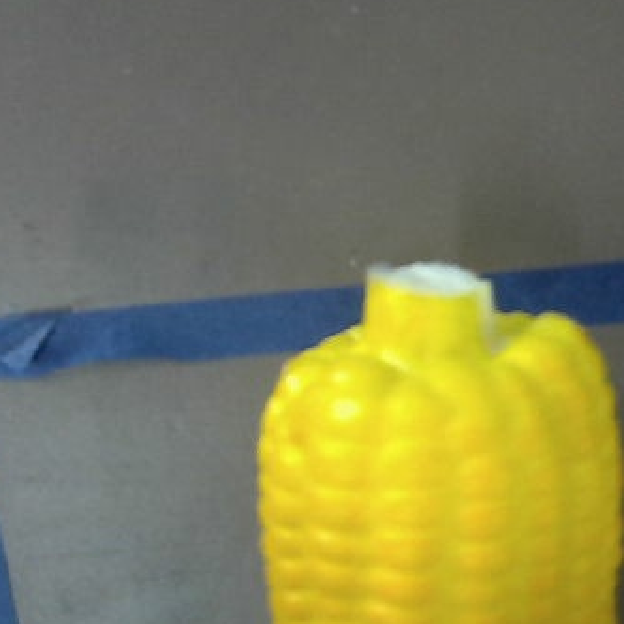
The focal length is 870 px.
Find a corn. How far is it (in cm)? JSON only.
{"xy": [438, 452], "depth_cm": 10.0}
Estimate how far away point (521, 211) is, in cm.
13.7
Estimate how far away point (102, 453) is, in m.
0.151
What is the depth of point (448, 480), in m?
0.101
